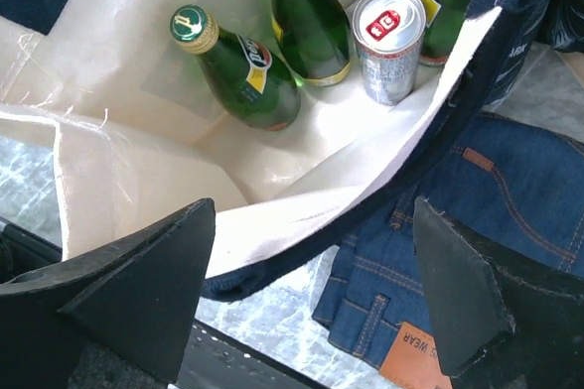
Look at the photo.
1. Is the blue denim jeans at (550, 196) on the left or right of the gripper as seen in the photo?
Right
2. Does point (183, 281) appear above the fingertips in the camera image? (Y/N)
N
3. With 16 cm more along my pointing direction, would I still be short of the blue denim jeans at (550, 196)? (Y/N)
N
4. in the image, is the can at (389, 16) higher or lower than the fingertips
Higher
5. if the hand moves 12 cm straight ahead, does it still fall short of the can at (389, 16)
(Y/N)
Y
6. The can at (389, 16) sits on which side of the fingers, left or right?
Right
